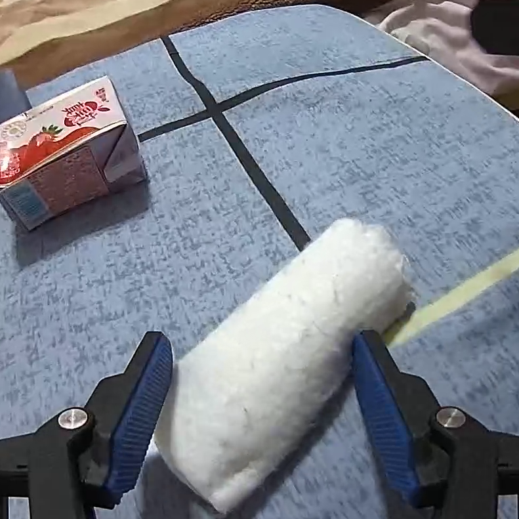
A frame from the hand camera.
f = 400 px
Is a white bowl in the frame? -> no
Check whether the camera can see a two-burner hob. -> no
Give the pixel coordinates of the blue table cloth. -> [334, 169]
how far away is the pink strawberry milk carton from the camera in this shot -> 159 mm
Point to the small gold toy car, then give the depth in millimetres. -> small gold toy car not visible
